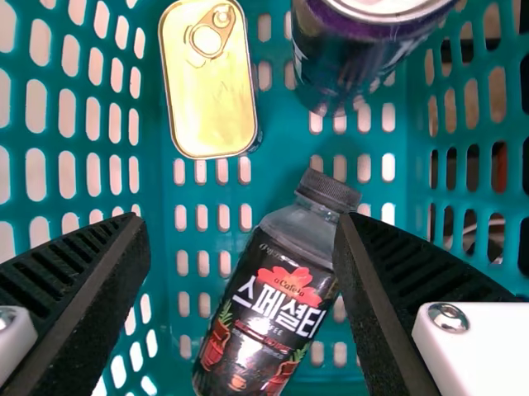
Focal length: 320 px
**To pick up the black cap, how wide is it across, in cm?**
Somewhere near 1.7 cm.

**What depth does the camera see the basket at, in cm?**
Depth: 18.9 cm.

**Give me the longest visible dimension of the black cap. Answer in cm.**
It's about 3.8 cm long.

